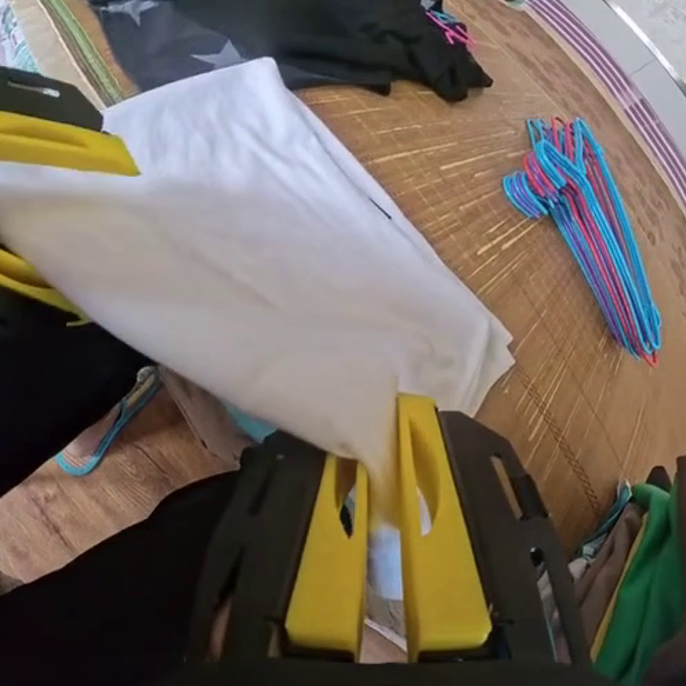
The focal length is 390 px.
- What's the z-distance of the surface at (392, 108) from the camera?
- 433 mm
- What's the z-distance of the surface at (267, 93) from the camera?
- 321 mm
- What's the z-distance of the surface at (671, 118) from the camera?
- 1168 mm
- What's the z-distance of the surface at (457, 315) from the camera?
- 319 mm
- What's the z-distance of the surface at (134, 500) from the camera?
- 637 mm
- What's the z-distance of the surface at (635, 381) from the camera?
- 503 mm
- Guess how far the surface at (677, 674) is from the lens.
- 82 mm
- how far is the surface at (677, 674) from the surface at (392, 108) in real life
- 559 mm
